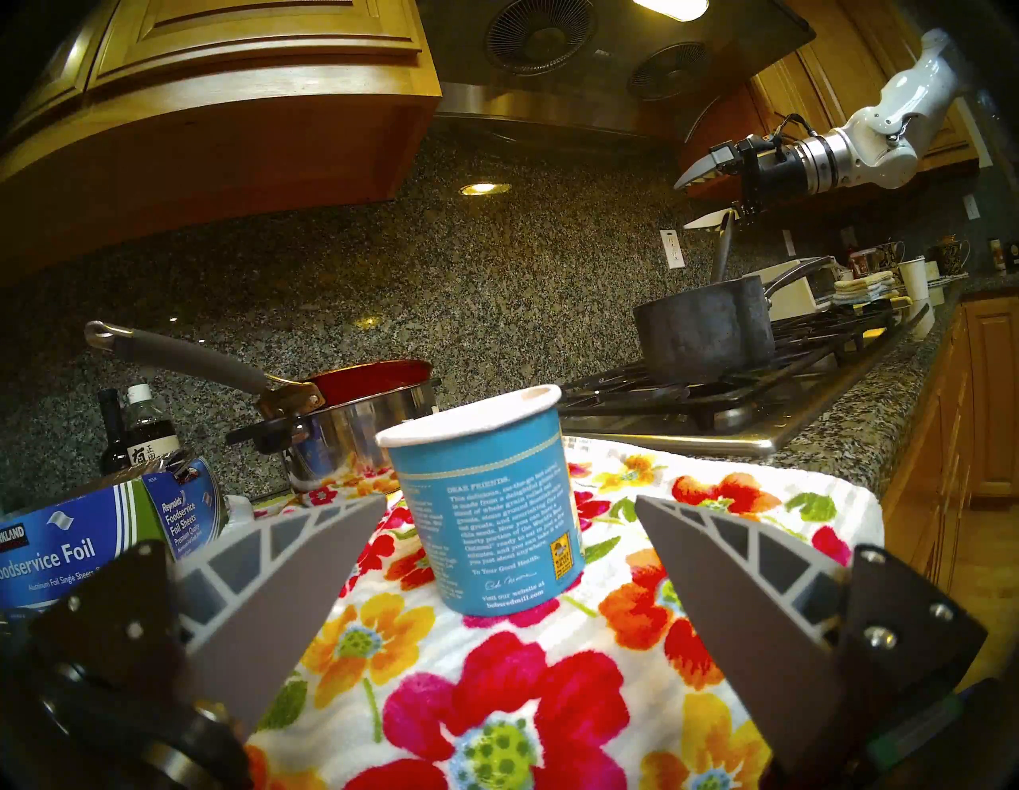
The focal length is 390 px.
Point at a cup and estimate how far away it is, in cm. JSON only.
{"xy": [483, 476], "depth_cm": 14.3}
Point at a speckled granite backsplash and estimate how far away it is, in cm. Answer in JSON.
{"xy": [514, 289], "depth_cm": 81.2}
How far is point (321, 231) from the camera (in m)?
0.637
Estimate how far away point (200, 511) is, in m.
0.298
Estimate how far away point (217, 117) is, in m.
0.347
